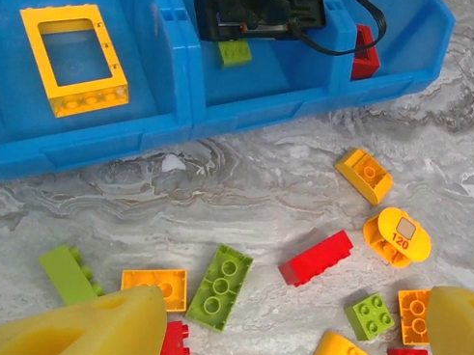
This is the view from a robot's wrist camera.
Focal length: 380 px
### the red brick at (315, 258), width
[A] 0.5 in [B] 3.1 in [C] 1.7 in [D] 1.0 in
[D]

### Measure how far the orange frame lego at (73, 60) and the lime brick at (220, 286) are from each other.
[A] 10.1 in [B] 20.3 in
[A]

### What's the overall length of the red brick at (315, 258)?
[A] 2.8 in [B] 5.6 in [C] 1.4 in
[A]

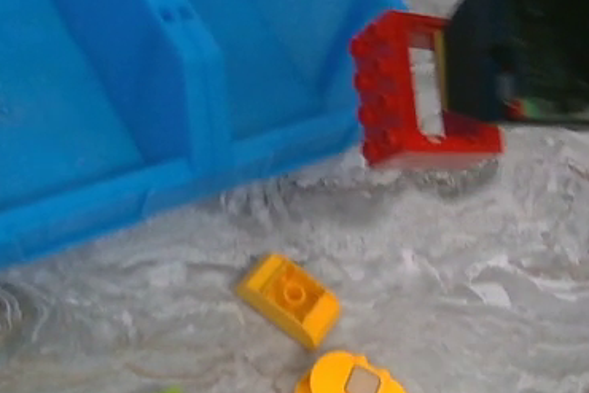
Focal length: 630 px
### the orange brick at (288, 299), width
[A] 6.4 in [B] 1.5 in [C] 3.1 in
[B]

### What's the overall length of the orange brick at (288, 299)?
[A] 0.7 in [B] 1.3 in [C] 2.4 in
[C]

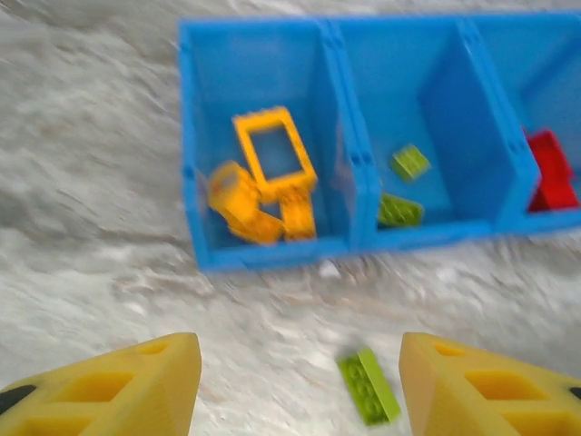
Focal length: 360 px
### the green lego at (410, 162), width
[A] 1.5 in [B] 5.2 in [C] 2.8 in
[A]

